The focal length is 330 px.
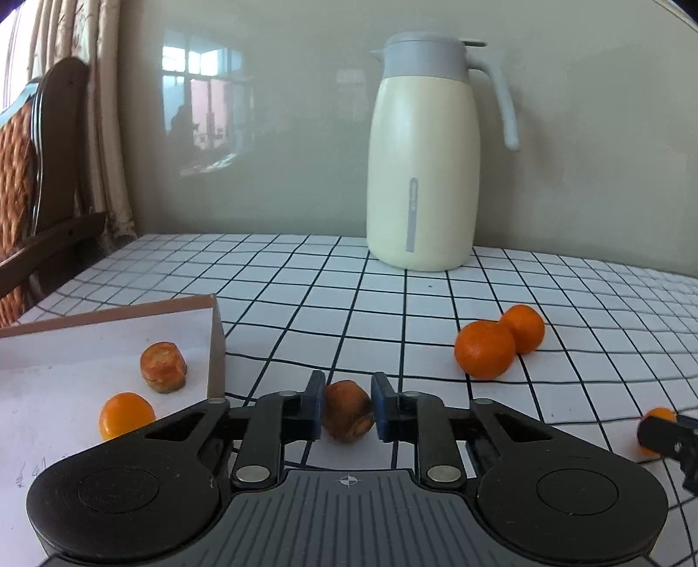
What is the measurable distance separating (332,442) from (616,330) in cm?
29.3

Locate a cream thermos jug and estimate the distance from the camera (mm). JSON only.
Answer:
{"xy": [421, 175], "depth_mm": 305}

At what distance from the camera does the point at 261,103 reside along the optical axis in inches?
16.49

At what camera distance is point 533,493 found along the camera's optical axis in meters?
0.049

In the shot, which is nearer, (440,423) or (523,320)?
(440,423)

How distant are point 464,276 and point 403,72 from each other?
0.233m

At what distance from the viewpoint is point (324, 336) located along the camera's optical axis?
25.5cm

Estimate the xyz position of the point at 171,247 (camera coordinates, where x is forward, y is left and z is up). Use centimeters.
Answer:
(44.5, 27.4, 8.2)

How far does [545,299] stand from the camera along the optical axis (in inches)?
11.91

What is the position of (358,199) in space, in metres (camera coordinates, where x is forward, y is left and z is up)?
(0.465, -0.014, 0.151)

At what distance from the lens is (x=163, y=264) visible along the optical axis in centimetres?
39.1

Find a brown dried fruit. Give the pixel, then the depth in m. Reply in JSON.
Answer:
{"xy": [348, 411], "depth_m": 0.134}

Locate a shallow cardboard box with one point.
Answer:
(217, 345)

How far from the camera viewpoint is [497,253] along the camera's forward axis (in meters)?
0.412

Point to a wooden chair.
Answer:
(39, 175)

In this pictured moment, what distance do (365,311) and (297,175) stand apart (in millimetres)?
284

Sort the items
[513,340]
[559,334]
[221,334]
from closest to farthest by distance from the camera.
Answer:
[513,340] → [221,334] → [559,334]

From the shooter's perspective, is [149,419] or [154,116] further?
[154,116]

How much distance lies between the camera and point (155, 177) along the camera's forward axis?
0.501 metres

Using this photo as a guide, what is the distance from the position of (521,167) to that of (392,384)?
384 millimetres

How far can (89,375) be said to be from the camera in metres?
0.191

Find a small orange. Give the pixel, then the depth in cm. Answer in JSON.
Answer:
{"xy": [125, 415], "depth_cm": 13.7}
